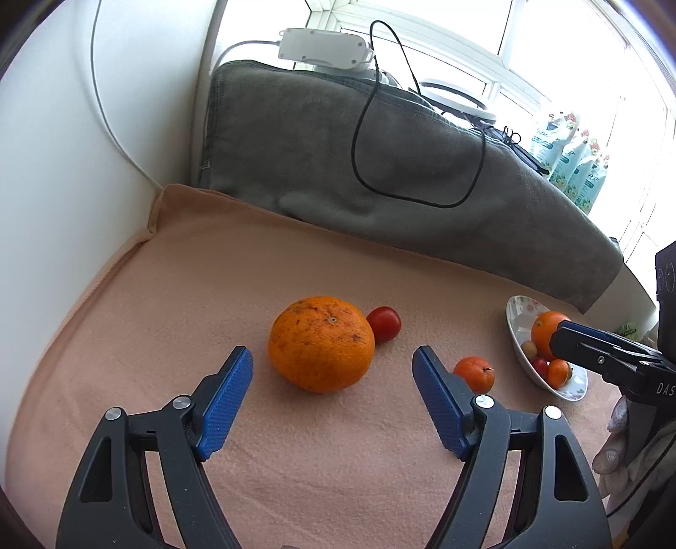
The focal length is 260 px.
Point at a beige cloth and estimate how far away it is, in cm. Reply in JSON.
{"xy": [353, 468], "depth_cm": 13.5}
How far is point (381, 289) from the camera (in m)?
0.277
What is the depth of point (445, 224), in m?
0.292
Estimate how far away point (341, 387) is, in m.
0.160
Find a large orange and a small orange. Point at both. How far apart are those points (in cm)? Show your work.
Large orange: at (322, 343), depth ≈ 15.2 cm
Small orange: at (475, 370), depth ≈ 18.8 cm
Difference across the image ≈ 13.3 cm
Depth difference = 18.8 - 15.2 = 3.6 cm
Total distance = √(difference across the image² + depth difference²) = √(13.3² + 3.6²) = 13.8 cm
